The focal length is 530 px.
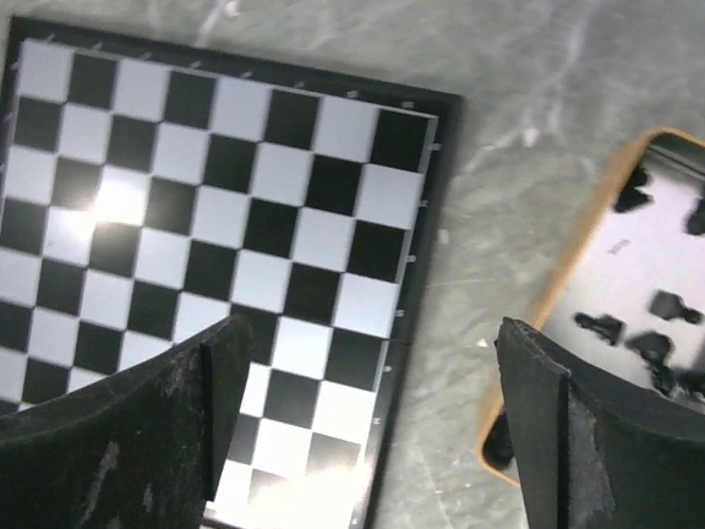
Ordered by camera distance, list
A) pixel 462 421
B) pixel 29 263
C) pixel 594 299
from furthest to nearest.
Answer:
pixel 29 263 > pixel 462 421 > pixel 594 299

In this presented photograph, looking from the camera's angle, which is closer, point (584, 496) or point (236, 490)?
point (584, 496)

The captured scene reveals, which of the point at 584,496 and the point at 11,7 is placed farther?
the point at 11,7

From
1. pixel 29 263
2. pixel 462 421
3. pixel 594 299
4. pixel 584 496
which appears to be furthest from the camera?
pixel 29 263

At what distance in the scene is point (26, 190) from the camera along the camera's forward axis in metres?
0.343

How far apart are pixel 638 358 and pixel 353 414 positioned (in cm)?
16.7

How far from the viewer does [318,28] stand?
31.7cm

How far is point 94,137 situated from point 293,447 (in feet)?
0.725

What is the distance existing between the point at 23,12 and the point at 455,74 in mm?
278

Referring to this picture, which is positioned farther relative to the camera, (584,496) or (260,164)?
(260,164)

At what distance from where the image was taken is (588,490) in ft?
0.262

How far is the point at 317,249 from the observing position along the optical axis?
0.309m

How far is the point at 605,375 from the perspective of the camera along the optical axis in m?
0.097

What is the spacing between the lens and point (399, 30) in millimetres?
308

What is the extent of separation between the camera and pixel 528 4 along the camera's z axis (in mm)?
293

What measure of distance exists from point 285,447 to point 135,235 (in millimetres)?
156

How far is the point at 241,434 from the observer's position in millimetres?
325

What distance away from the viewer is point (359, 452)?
0.312 m

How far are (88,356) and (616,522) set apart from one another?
0.337m

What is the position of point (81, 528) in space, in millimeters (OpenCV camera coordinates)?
(-36, 36, 74)

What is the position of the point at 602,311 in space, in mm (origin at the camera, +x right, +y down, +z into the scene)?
(144, 27, 293)

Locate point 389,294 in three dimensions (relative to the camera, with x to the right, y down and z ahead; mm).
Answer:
(22, 17, 302)

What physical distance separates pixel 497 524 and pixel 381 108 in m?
0.256
